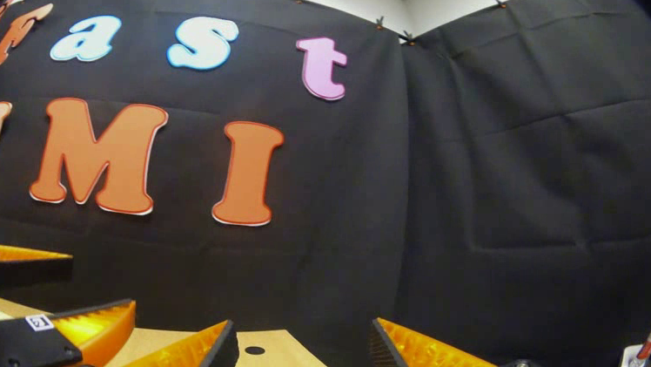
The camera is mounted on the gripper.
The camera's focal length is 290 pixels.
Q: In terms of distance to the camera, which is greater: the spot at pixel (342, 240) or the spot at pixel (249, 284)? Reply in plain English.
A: The spot at pixel (342, 240) is further away.
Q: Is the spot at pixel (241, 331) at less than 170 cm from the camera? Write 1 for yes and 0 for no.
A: 1
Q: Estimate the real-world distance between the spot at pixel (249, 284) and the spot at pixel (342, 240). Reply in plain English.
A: It comes to 32.0 cm.
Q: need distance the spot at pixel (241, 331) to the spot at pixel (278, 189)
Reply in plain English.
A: It's about 51.1 cm.
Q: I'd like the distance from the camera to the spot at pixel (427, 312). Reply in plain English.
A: Approximately 74.3 cm.
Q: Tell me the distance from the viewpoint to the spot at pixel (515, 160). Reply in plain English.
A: Roughly 67.0 cm.
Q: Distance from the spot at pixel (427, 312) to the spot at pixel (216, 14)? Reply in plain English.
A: 129.8 cm
